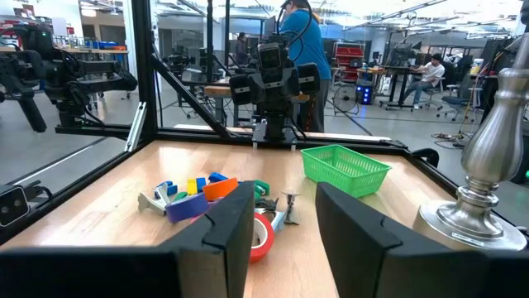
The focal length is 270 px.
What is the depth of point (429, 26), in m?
4.461
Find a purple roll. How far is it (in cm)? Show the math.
Location: (188, 207)
Opposite edges: (167, 214), (207, 201)
Apparent size = √((207 − 167)² + (214 − 201)²) = 42 px
Actual size ≈ 5.8 cm
Distance = focal length × actual size / apparent size = 270 × 5.8 / 42 = 37.3 cm
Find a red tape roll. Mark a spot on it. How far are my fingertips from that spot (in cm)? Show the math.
Where the fingertips would meet: pixel (289, 195), depth ≈ 10.9 cm
Red tape roll: pixel (263, 230), depth ≈ 34.7 cm
Forward = object depth − fingertip depth = 34.7 − 10.9 = 23.8 cm
Right of the fingertips ≈ -1.1 cm
Down from the fingertips ≈ 8.6 cm
Straight-line distance = √(forward² + right² + down²) = √(23.8² + (-1.1)² + 8.6²) = 25.3 cm
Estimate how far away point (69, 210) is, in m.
0.416
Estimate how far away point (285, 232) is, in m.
0.395
